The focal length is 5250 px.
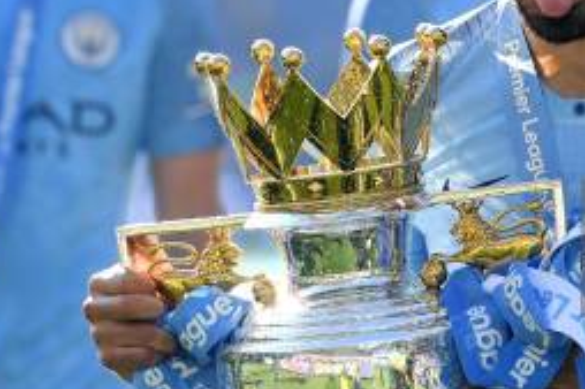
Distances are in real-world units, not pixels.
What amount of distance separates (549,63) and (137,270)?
64 cm

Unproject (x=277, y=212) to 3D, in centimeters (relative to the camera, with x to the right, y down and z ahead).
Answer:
(-2, 2, 561)

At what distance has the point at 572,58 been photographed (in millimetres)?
5991

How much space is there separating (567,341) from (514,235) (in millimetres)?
222

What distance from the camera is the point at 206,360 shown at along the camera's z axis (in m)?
5.60

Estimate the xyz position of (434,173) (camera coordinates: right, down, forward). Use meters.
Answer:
(0.17, -0.02, 6.18)

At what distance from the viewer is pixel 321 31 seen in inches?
2075

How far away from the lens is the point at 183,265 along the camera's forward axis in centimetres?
595

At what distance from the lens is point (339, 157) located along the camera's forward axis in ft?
18.3

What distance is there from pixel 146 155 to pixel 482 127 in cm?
364

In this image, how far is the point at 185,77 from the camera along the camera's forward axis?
31.5 feet

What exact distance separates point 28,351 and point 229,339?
3.84m

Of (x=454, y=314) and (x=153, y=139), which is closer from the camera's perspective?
(x=454, y=314)

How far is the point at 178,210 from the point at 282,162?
13.3ft

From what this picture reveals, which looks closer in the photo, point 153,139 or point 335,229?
point 335,229

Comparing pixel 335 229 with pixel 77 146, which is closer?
pixel 335 229

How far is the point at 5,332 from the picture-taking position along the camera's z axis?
934 cm

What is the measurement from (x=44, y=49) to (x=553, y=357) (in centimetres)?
404

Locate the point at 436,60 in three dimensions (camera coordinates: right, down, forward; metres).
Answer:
(0.16, -0.15, 5.73)

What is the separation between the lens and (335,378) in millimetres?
5400

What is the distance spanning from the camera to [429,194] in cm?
575
